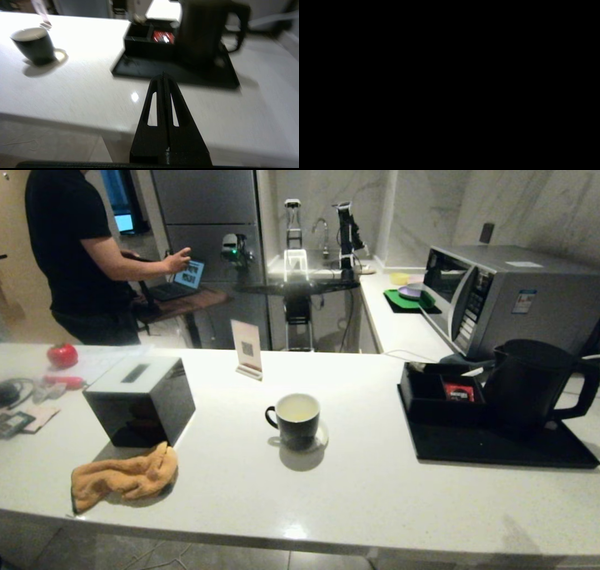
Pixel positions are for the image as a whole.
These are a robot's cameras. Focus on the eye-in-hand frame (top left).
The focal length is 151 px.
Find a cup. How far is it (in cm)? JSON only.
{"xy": [33, 45], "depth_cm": 41.1}
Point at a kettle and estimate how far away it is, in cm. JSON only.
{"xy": [203, 30], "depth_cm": 36.6}
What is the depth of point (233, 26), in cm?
62.3
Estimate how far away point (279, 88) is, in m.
0.410
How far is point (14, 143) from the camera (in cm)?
116.0
